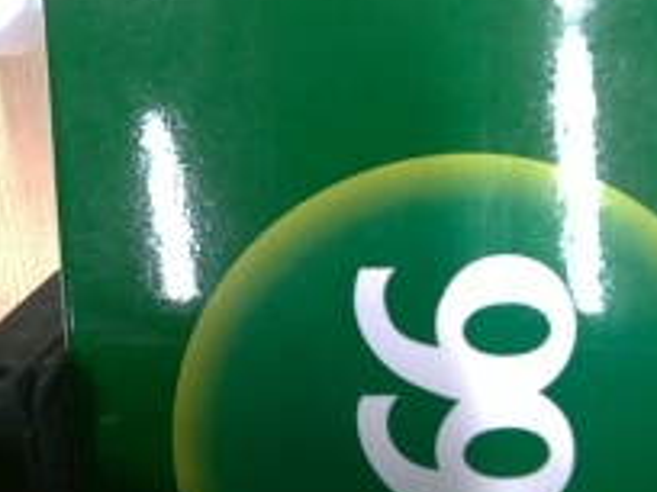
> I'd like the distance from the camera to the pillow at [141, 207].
Not in view
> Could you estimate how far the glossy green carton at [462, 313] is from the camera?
0.066 m
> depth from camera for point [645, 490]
0.069 m
